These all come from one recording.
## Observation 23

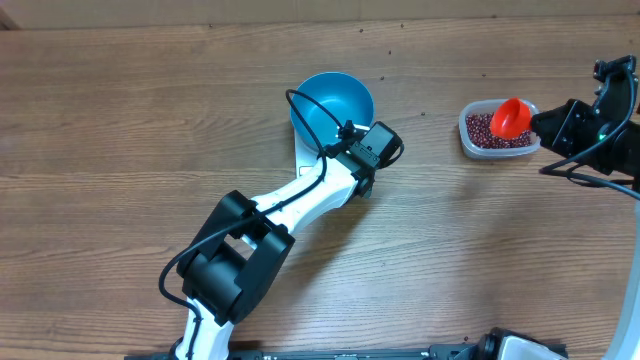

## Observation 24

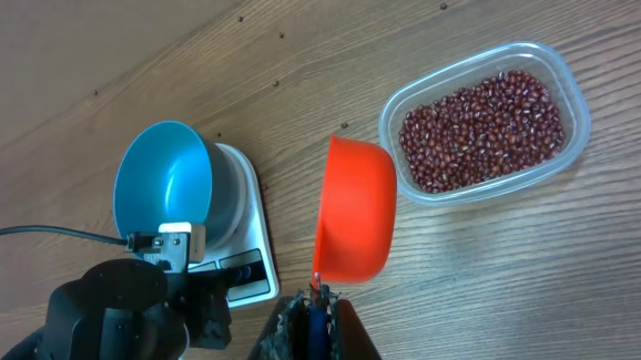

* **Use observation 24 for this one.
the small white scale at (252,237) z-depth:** 0.447 m.
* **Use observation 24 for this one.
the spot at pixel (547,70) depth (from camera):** 0.291 m.
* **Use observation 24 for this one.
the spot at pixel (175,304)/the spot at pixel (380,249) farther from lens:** The spot at pixel (175,304).
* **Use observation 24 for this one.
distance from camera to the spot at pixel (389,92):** 0.415 m.
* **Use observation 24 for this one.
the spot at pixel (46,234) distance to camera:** 0.700 m.
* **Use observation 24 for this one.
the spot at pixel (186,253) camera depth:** 0.350 m.
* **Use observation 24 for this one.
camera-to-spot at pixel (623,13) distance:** 0.322 m.
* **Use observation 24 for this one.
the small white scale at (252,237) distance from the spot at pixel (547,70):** 0.351 m.
